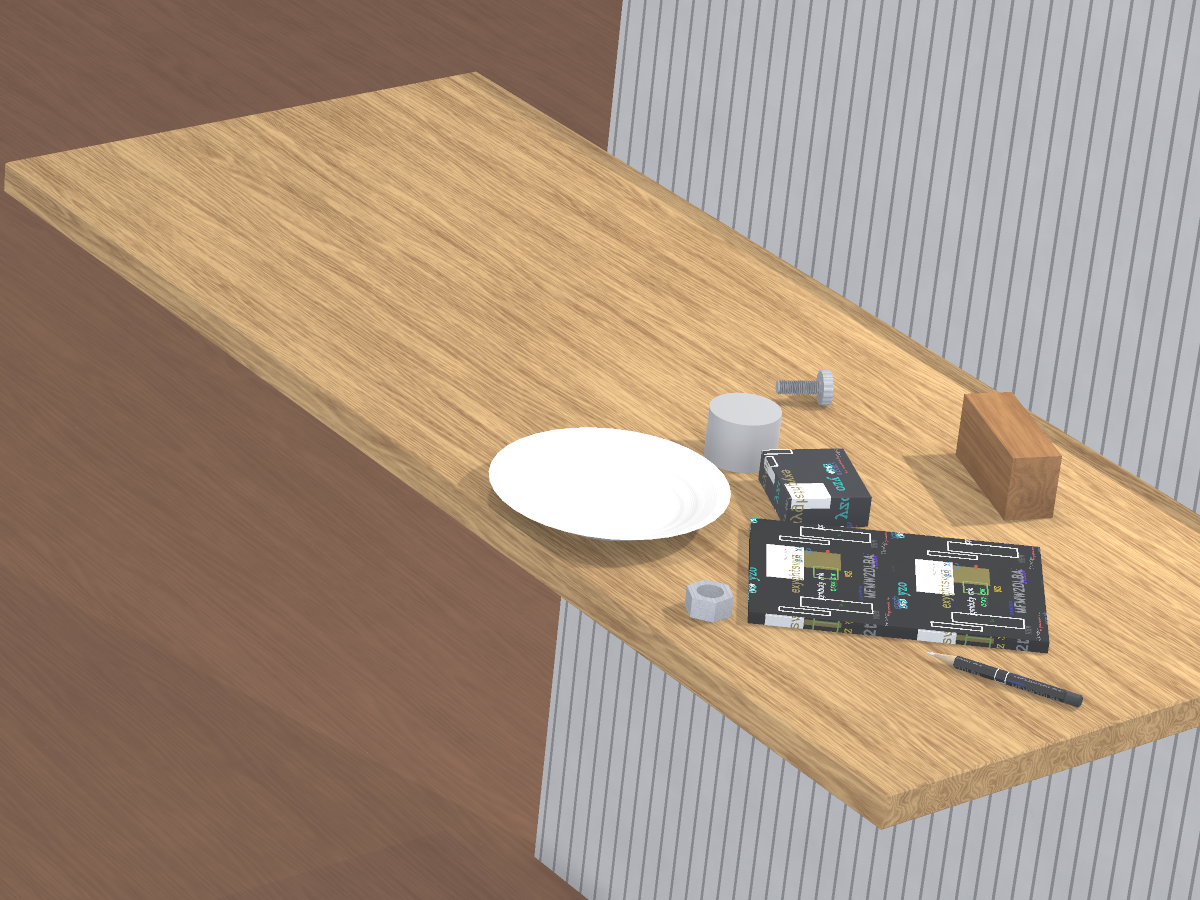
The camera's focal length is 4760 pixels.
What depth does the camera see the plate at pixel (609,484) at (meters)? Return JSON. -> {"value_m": 3.74}
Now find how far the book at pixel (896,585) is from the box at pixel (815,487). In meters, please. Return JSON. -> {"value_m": 0.13}
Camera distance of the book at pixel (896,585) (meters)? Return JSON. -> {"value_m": 3.62}
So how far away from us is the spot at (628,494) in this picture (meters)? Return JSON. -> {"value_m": 3.73}
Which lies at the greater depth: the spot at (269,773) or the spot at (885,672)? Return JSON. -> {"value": "spot at (269,773)"}
